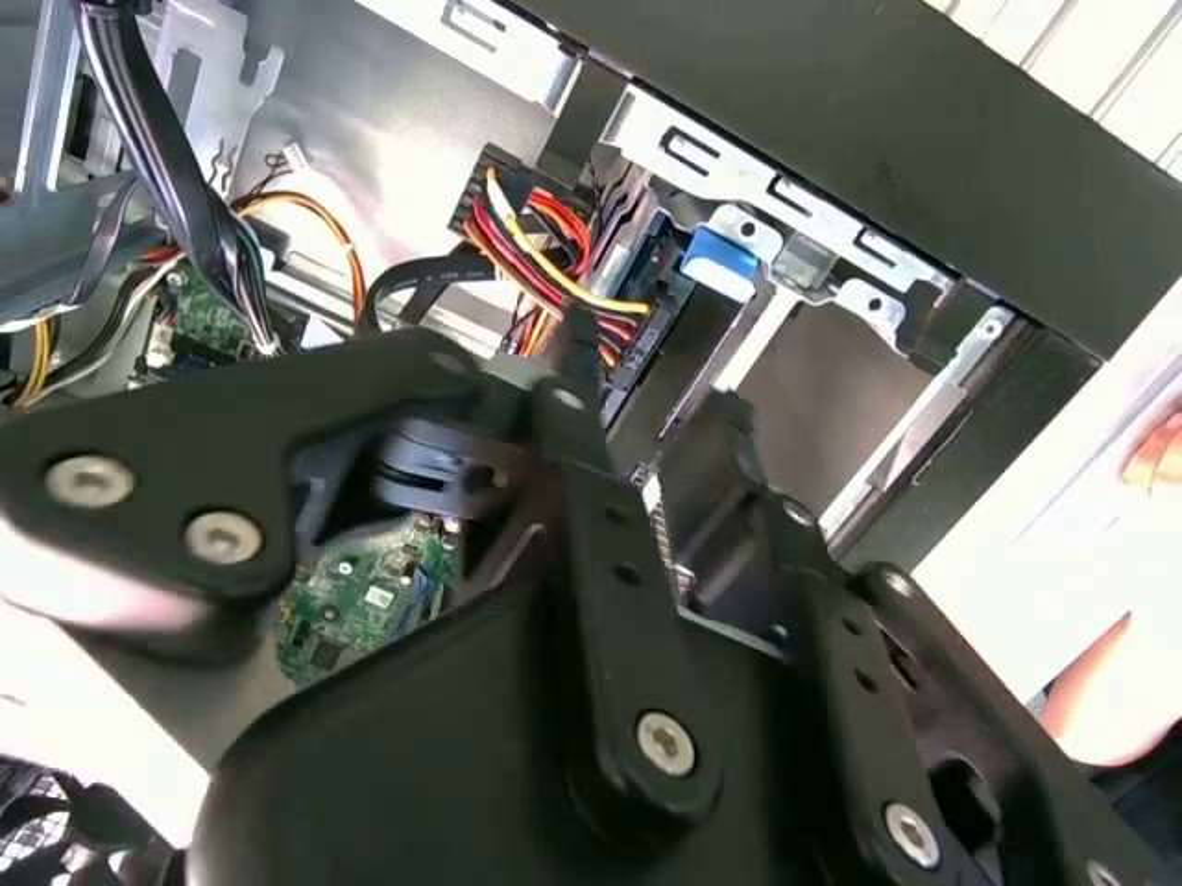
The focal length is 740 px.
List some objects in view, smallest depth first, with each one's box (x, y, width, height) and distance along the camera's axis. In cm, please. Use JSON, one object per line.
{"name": "blue plastic latch", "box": [680, 227, 79, 76], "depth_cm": 16.0}
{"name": "black cable", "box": [72, 0, 164, 303], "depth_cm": 18.1}
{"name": "black cable", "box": [356, 247, 141, 87], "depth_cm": 19.8}
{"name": "black cable", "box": [65, 177, 74, 129], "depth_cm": 22.7}
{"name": "silver metal bracket", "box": [153, 0, 131, 198], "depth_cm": 24.2}
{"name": "black cable", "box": [235, 218, 44, 138], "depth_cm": 24.4}
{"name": "black cable", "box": [399, 242, 79, 83], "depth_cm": 27.1}
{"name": "green circuit board", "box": [170, 266, 79, 88], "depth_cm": 31.9}
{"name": "black cable", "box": [44, 268, 109, 121], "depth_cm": 32.1}
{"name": "green circuit board", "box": [277, 517, 181, 170], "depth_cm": 39.2}

